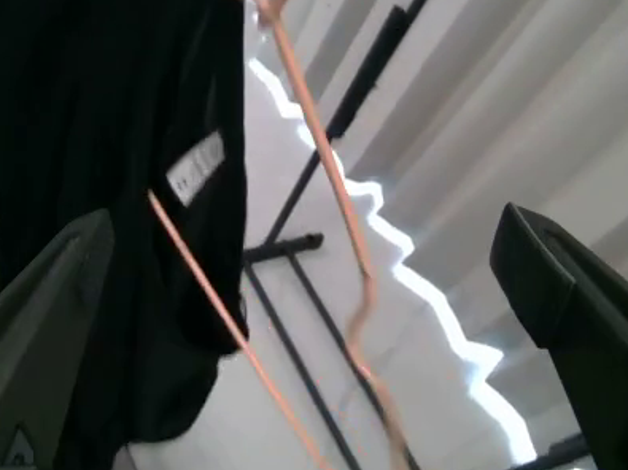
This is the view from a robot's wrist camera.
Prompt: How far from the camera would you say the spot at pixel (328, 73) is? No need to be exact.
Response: 173 centimeters

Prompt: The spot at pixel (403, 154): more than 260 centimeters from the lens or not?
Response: no

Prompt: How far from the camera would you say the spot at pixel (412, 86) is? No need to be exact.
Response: 147 centimeters

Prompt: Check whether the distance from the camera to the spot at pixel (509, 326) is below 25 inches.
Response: no

